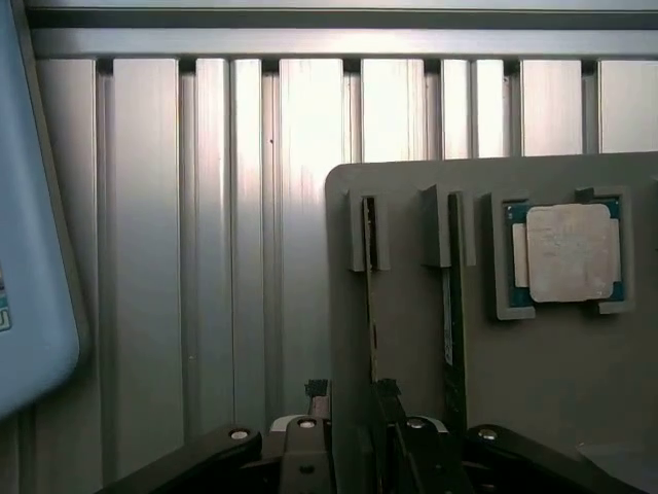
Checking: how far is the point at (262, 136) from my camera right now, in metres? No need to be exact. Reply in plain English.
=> The point at (262, 136) lies at roughly 0.20 metres from the camera.
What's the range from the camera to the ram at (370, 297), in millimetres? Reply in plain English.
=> The distance from the camera to the ram at (370, 297) is 178 millimetres.
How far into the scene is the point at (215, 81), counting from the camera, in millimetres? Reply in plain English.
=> The point at (215, 81) has a depth from the camera of 197 millimetres.
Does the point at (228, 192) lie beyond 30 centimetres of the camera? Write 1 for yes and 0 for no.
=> 0
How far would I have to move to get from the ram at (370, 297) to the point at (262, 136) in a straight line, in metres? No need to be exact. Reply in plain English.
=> The 3D distance between the ram at (370, 297) and the point at (262, 136) comes to 0.09 metres.
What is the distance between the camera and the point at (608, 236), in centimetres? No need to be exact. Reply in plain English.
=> The camera sees the point at (608, 236) at a depth of 18 centimetres.
